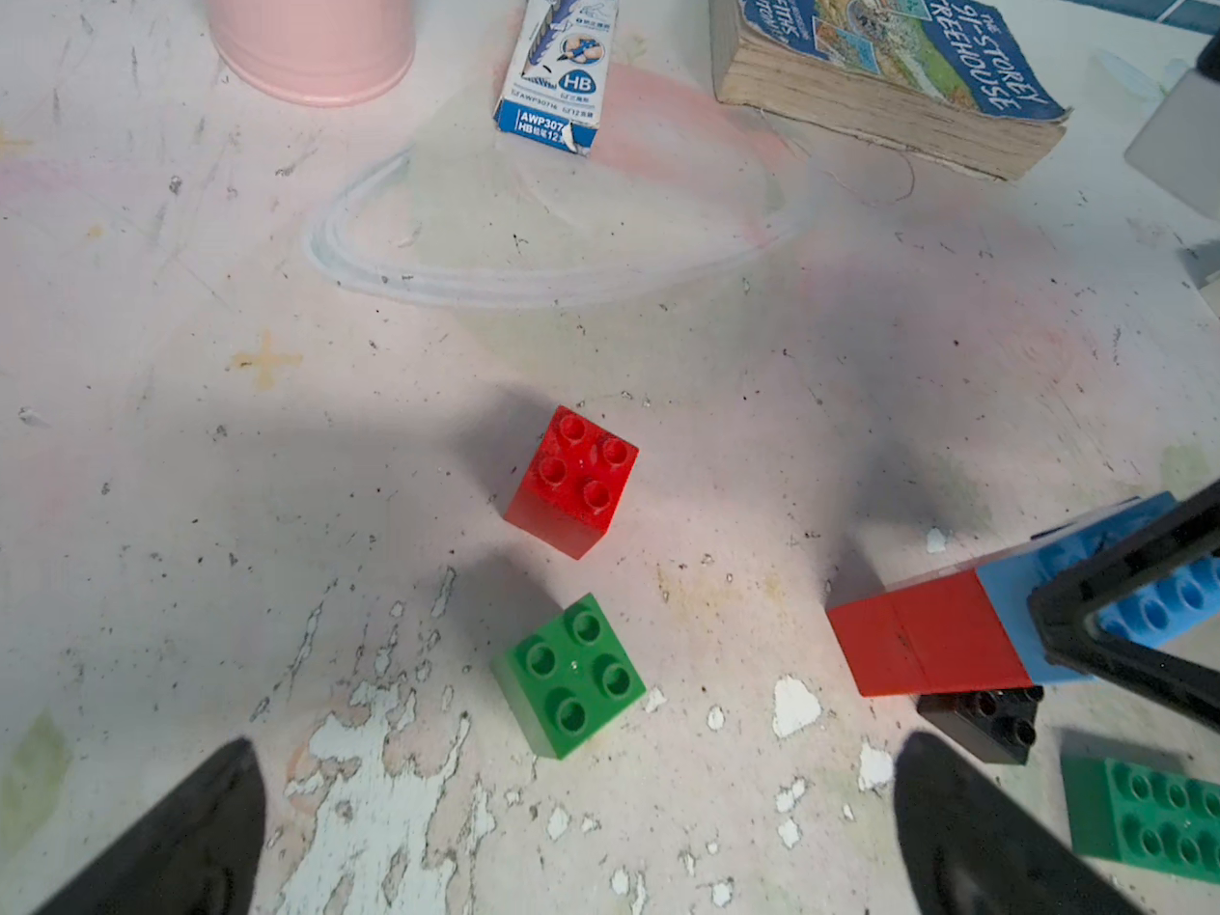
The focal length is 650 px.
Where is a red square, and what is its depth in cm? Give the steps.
Location: (570, 490)
Edge pixels: (546, 542), (600, 429)
Apparent size = √((600 - 546)² + (542 - 429)²) = 125 px
Physical size ≈ 4.4 cm
Depth = focal length · physical size / apparent size = 650 · 4.4 / 125 = 22.9 cm
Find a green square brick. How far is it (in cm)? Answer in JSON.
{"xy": [570, 683], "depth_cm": 19.0}
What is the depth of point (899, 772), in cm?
9.1
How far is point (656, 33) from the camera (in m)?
0.383
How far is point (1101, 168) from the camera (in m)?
0.440
